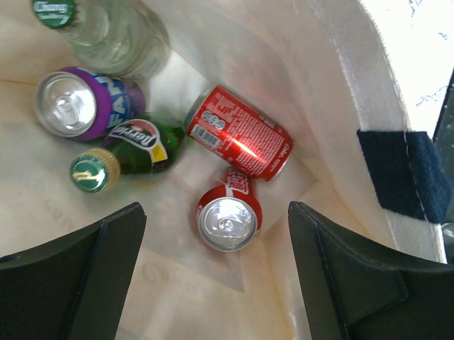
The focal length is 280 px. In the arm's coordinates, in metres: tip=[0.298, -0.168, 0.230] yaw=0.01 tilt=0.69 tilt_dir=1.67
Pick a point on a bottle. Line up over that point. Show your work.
Bottle: pixel (144, 145)
Where the gripper would land: (231, 163)
Error right in the image ~ -0.067 m
Error up in the image ~ 0.026 m
Image right, in the arm's axes = (cos(yaw), sin(yaw)) = (cos(0.01), sin(0.01)) = (1.000, 0.010)
Image up, in the arm's axes = (-sin(yaw), cos(yaw)) = (-0.010, 1.000)
Move = error right * image right + error up * image up = -0.067 * (1.000, 0.010) + 0.026 * (-0.010, 1.000) = (-0.067, 0.025) m
Target = tip + move = (0.298, -0.168) + (-0.067, 0.025) = (0.231, -0.143) m
Length of the move = sqrt((-0.067)**2 + 0.025**2) = 0.072 m
Already lined up (within 0.02 m)? 0.072 >= 0.02, so no
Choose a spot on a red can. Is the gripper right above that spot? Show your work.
Red can: pixel (224, 124)
Where the gripper would land: (231, 163)
Error right in the image ~ -0.007 m
Error up in the image ~ 0.042 m
Image right, in the arm's axes = (cos(yaw), sin(yaw)) = (cos(0.01), sin(0.01)) = (1.000, 0.010)
Image up, in the arm's axes = (-sin(yaw), cos(yaw)) = (-0.010, 1.000)
Move = error right * image right + error up * image up = -0.007 * (1.000, 0.010) + 0.042 * (-0.010, 1.000) = (-0.007, 0.042) m
Target = tip + move = (0.298, -0.168) + (-0.007, 0.042) = (0.291, -0.126) m
Length of the move = sqrt((-0.007)**2 + 0.042**2) = 0.043 m
Lined up (within 0.02 m)? 0.043 >= 0.02, so no
